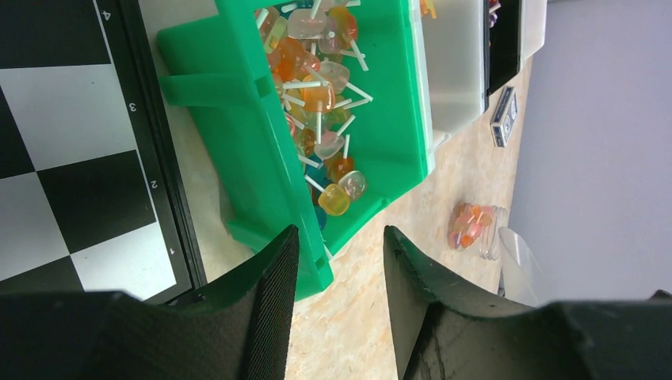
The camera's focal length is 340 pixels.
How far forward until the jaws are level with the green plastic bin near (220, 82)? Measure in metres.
Around 0.036 m to go.
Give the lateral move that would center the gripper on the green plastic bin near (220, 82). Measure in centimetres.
4.7 cm to the left or so.
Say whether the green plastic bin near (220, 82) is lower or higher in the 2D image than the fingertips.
The green plastic bin near (220, 82) is higher in the 2D image.
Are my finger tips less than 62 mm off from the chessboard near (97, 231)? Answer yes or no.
no
